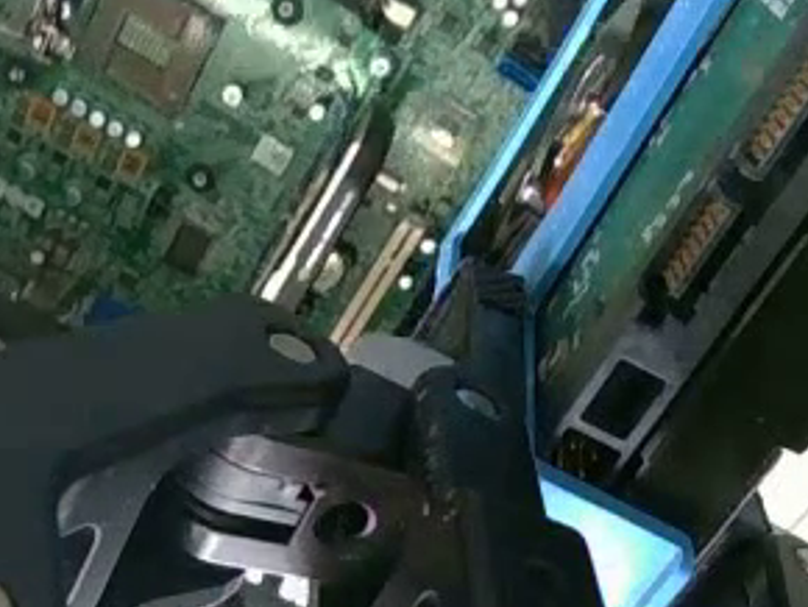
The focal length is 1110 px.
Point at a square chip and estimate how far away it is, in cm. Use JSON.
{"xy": [149, 37], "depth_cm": 39.9}
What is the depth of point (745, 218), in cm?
11.7
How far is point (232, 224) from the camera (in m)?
0.439
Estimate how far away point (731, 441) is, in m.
0.127
